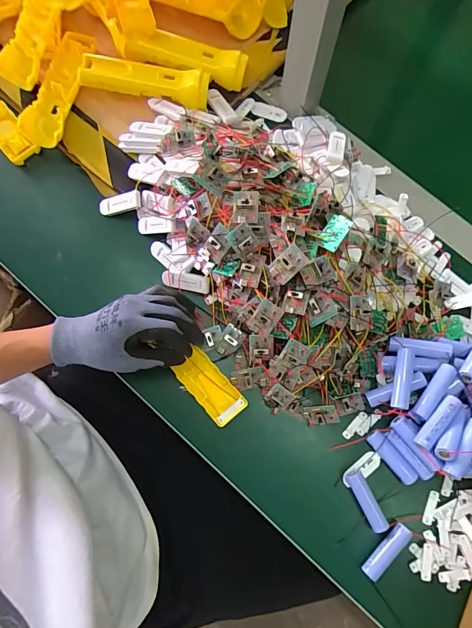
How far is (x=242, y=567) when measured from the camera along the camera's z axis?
55.9 centimetres

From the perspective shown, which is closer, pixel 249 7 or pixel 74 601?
pixel 74 601

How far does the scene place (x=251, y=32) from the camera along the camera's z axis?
0.551 meters

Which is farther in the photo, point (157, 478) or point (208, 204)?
point (157, 478)

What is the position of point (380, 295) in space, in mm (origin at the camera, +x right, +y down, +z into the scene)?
(172, -20, 455)

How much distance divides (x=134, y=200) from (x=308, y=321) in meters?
0.257

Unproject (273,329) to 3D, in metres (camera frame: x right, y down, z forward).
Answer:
(0.040, 0.019, 0.410)

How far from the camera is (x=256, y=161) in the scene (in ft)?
1.414

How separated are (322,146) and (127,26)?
0.280 meters

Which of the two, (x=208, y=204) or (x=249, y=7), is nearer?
(x=208, y=204)

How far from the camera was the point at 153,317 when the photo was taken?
15.44 inches

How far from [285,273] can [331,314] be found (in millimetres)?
65

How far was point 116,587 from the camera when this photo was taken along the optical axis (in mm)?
440

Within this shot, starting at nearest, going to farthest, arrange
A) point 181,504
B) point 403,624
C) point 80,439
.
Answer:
1. point 403,624
2. point 80,439
3. point 181,504

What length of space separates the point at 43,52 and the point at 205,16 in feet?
0.689

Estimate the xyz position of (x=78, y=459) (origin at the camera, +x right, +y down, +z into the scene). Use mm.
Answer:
(-205, 192, 481)

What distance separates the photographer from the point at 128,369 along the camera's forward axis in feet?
1.327

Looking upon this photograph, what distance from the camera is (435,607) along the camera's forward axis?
0.385 m

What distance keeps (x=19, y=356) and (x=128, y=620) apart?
0.356 meters

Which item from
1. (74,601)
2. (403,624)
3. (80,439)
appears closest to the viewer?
(74,601)

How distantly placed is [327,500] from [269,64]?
1.853ft

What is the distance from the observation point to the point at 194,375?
43.0 centimetres

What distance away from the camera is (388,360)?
0.429 meters
